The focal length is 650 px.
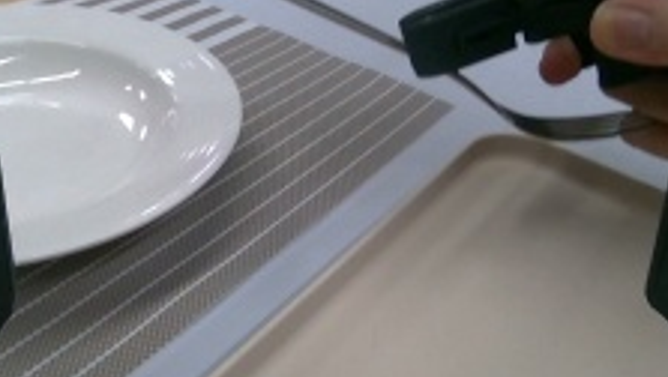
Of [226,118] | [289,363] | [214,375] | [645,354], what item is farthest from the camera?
[226,118]

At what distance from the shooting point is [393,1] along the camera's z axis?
0.53 m

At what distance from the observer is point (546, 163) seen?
355 millimetres

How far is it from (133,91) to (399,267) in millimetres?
167

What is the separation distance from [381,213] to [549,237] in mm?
76

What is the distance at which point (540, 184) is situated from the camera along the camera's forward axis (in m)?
0.34

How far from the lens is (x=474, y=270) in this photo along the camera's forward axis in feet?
0.94

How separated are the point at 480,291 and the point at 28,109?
241mm

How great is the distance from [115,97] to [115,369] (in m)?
0.17

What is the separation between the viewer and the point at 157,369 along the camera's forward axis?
8.92 inches

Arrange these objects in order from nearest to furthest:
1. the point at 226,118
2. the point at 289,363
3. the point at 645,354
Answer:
the point at 289,363 < the point at 645,354 < the point at 226,118

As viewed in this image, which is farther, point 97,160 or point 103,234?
point 97,160

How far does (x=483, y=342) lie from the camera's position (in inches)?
10.11

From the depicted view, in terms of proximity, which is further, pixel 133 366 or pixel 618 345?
pixel 618 345

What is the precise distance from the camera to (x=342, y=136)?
362 millimetres

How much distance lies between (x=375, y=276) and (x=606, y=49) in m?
0.12

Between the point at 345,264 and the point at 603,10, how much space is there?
0.430 ft

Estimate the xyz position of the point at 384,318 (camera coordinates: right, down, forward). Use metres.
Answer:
(0.019, 0.050, 0.258)

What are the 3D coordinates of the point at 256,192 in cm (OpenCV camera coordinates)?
(-3.8, 0.2, 31.1)

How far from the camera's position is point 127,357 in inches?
8.96

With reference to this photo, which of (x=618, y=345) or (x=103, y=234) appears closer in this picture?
(x=103, y=234)

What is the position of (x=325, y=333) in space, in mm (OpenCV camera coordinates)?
(-4, 54, 246)

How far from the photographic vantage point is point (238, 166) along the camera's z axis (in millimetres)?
326
